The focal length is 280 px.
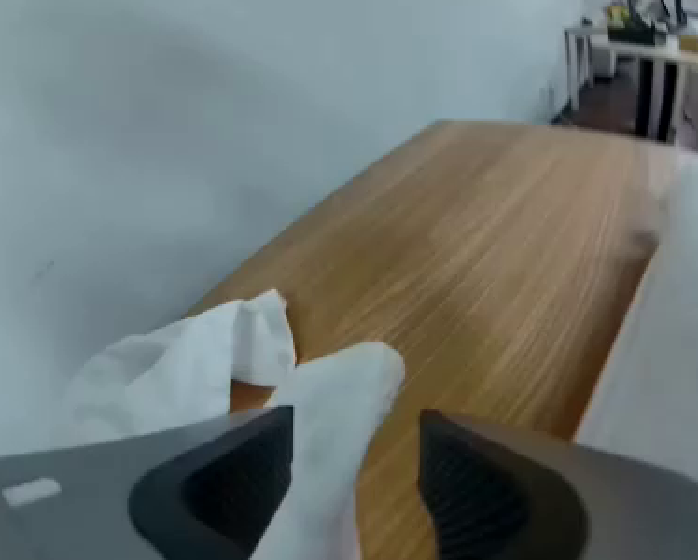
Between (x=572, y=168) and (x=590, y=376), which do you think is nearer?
(x=590, y=376)

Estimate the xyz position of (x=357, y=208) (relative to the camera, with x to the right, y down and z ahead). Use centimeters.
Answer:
(1.1, -9.2, 35.0)

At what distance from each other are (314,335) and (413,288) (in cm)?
9.2

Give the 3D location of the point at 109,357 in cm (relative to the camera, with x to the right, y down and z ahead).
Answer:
(-26.9, 8.7, 25.6)

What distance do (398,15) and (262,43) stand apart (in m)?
0.483

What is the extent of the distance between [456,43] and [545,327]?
4.020 ft

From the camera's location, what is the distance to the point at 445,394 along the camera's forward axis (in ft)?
0.535

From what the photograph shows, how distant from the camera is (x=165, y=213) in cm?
56.4

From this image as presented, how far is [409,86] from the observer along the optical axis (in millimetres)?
822

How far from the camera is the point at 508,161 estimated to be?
31.1 centimetres

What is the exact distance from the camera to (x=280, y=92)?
59.9 centimetres

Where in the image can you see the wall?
[187,19]

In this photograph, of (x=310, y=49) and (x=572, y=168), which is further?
(x=310, y=49)

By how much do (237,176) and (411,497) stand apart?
695 millimetres

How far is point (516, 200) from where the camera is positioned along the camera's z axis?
0.258m

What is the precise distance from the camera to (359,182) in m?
0.405

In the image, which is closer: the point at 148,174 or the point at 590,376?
the point at 590,376

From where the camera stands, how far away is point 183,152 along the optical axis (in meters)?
0.536
